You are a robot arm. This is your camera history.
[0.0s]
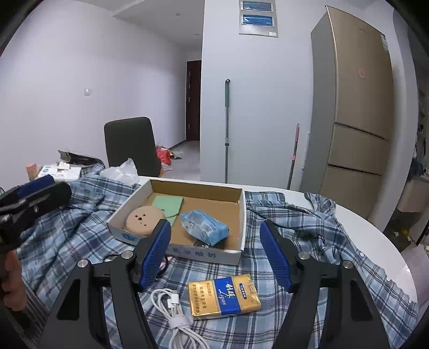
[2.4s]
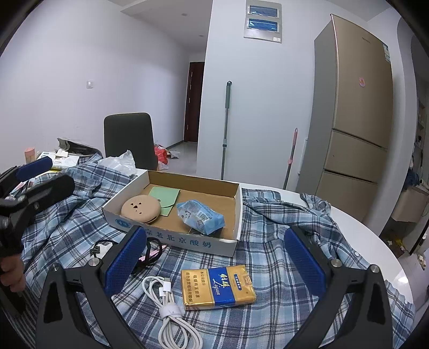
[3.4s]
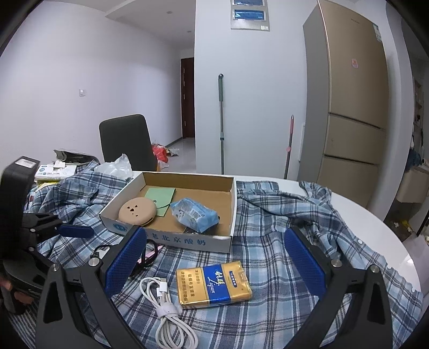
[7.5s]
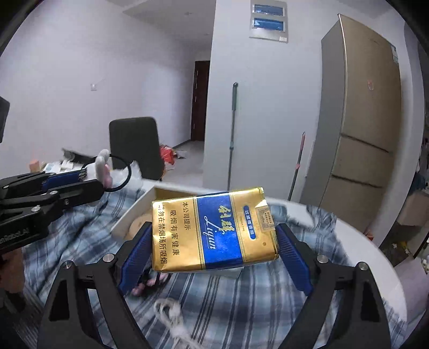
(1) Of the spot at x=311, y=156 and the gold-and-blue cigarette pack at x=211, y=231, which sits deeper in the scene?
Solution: the spot at x=311, y=156
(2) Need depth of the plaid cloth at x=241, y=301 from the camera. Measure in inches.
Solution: 8 inches
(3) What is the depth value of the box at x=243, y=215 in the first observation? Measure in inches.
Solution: 12 inches
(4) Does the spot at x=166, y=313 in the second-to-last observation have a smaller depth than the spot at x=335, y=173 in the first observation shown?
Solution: yes
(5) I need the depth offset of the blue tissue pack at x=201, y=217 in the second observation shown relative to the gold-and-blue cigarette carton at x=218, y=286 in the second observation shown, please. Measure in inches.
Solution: 3 inches
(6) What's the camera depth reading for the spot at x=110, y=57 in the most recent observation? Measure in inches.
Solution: 49 inches
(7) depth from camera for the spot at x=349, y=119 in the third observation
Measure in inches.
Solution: 26 inches
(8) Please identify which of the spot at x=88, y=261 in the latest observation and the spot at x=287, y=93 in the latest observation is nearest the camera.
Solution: the spot at x=88, y=261 in the latest observation
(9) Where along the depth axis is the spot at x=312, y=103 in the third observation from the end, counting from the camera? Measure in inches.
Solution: 42 inches
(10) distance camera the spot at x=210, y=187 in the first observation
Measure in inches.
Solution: 15 inches
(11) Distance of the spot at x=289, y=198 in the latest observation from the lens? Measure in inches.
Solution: 43 inches
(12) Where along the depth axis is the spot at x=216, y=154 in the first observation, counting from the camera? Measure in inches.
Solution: 58 inches
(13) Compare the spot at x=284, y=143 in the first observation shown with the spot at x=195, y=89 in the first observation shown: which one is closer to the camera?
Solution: the spot at x=284, y=143 in the first observation shown
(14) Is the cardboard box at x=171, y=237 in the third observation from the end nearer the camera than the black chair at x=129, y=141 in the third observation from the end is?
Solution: yes
